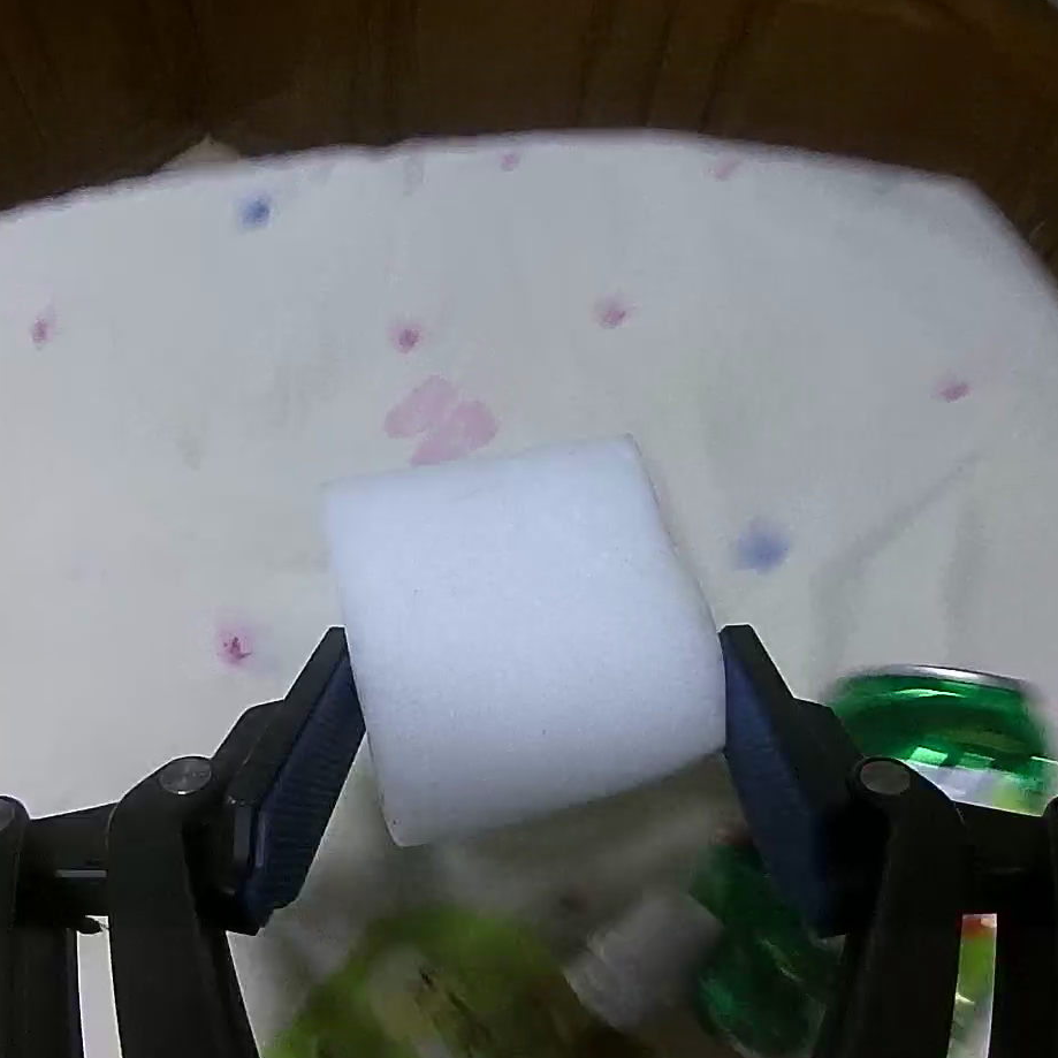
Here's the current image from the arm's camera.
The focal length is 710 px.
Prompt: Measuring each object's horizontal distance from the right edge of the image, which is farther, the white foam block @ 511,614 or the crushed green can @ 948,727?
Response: The white foam block

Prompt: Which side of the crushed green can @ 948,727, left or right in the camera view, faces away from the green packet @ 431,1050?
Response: Right

